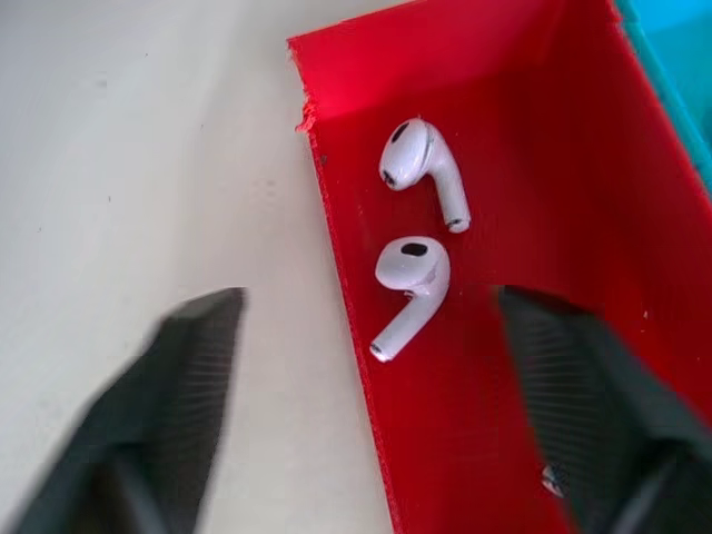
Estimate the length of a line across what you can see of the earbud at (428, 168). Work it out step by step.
Real span ~ 3.1 cm
Endpoints: (388, 140), (466, 196)
Span in pixels = sqrt((466 - 388)**2 + (196 - 140)**2) = 96 px
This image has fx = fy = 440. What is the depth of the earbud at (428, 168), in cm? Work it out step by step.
Depth = focal length * real span / span in pixels = 440 * 3.1 / 96 = 14.2 cm
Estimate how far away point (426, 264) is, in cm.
12.4
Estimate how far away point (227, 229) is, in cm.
15.7
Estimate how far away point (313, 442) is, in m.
0.13
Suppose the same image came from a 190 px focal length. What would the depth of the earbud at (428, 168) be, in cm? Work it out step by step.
Depth = focal length * real span / span in pixels = 190 * 3.1 / 96 = 6.1 cm
